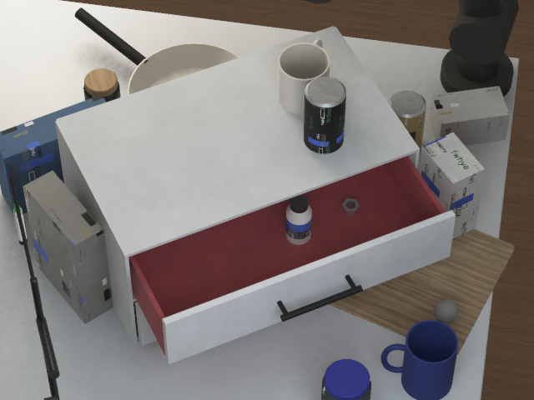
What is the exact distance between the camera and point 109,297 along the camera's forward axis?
2.852 m

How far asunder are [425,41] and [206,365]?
1954mm

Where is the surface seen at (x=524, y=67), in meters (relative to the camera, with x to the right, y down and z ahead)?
(0.682, -0.350, 4.494)

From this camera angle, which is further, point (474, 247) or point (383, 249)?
point (474, 247)

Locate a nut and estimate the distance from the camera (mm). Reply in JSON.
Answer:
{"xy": [350, 211], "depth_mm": 2828}

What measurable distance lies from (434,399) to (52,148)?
30.64 inches

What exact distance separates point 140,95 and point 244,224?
279 mm

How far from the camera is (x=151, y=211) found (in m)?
2.692

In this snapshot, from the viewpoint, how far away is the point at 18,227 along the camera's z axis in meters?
2.446

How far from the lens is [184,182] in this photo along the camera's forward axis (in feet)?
8.952

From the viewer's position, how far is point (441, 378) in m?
2.717

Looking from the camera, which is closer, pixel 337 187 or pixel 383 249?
pixel 383 249

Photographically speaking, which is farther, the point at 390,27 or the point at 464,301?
the point at 390,27

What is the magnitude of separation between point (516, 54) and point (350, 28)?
448mm

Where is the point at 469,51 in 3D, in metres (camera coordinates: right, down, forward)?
(0.367, -0.270, 3.078)

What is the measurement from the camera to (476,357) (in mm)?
2819

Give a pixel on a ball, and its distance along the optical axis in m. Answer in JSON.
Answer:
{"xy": [446, 311], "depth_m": 2.832}

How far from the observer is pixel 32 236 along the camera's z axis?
2867 mm

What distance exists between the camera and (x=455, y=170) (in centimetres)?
285.7
